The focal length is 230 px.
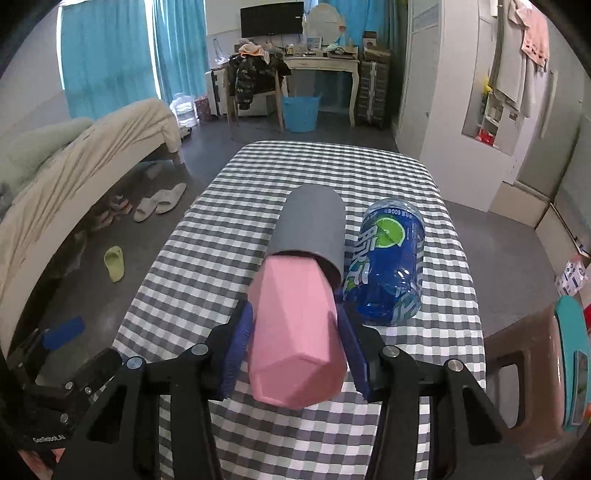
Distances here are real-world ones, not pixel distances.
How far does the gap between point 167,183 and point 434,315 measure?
1.648 meters

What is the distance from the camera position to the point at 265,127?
1.981 m

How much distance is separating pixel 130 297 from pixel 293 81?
8.433 ft

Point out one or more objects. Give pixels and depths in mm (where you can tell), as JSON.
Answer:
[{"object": "blue bottle", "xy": [388, 266], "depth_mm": 164}, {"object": "pink faceted cup", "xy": [295, 329], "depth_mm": 108}, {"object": "brown stool", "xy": [524, 355]}, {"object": "grey cup", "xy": [314, 225], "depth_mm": 189}, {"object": "checked table", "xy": [207, 259], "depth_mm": 256}]

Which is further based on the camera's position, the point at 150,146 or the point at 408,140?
the point at 408,140

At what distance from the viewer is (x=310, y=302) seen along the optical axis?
12.5 centimetres

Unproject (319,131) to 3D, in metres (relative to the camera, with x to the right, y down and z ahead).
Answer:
(0.217, -1.052, 1.866)

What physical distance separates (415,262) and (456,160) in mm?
1231

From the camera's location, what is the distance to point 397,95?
1.708 meters

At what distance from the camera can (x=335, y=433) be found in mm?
134

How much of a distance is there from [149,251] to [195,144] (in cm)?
133.6

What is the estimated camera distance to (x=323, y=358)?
3.85 inches

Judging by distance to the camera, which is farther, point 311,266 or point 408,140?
point 408,140

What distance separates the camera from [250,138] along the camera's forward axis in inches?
70.98

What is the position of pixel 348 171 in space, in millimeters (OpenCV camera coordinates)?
(93, -135, 376)

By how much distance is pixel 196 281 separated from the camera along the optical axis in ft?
0.774

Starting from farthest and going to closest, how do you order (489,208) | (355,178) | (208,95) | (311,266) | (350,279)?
(208,95) → (489,208) → (355,178) → (350,279) → (311,266)

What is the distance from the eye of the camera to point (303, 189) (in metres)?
0.230
